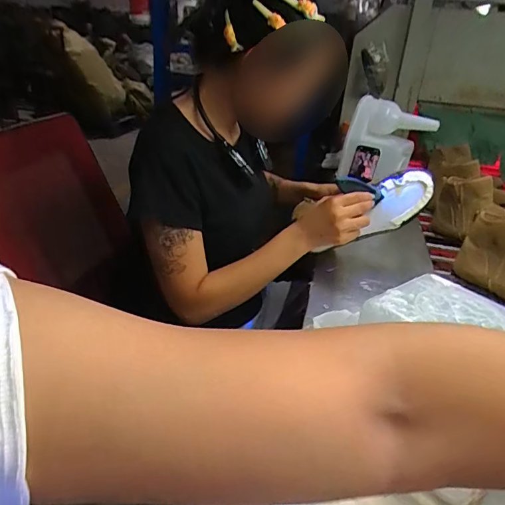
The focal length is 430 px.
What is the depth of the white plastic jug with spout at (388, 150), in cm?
124.0
